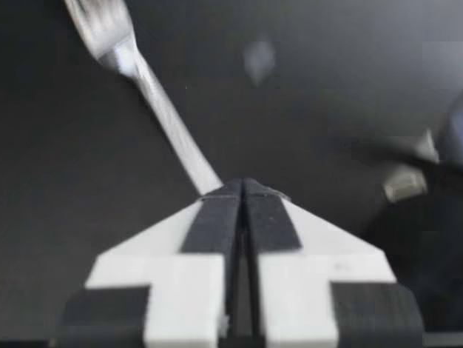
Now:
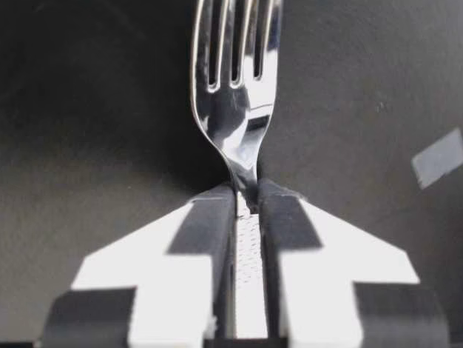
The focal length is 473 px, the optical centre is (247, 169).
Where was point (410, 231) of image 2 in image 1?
[249, 101]
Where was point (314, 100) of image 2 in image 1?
[164, 7]
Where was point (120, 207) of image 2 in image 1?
[60, 89]
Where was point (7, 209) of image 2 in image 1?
out of view
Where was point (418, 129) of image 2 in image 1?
[231, 25]
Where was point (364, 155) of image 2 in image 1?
[204, 45]
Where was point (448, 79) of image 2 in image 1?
out of view
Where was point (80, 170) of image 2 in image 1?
[31, 61]
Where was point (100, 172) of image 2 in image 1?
[44, 62]
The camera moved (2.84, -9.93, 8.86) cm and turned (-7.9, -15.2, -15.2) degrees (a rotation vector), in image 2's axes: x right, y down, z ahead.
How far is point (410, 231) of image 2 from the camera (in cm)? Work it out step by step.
In image 1: (249, 101)
Lens distortion: small
Corrected for the turn = (249, 101) rotated by (7.9, 15.2, 15.2) degrees = (407, 49)
Disparity in y = 49 - 231 = -182 px
Pixels from centre = 49 - 169 = -120 px
Depth = (focal length · move down - pixels from centre · move ahead) / disparity = (473 · (-9.93) - (-120) · 8.86) / (-182) = (-4696.89 - (-1063.2)) / (-182) = -3633.69 / (-182) = 20.0 cm
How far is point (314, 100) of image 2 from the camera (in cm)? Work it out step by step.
In image 1: (164, 7)
Lens distortion: small
Corrected for the turn = (164, 7) rotated by (7.9, 15.2, 15.2) degrees = (345, -70)
Disparity in y = -70 - 100 = -170 px
Pixels from centre = -70 - 169 = -239 px
Depth = (focal length · move down - pixels from centre · move ahead) / disparity = (473 · (-9.93) - (-239) · 8.86) / (-170) = (-4696.89 - (-2117.54)) / (-170) = -2579.35 / (-170) = 15.2 cm
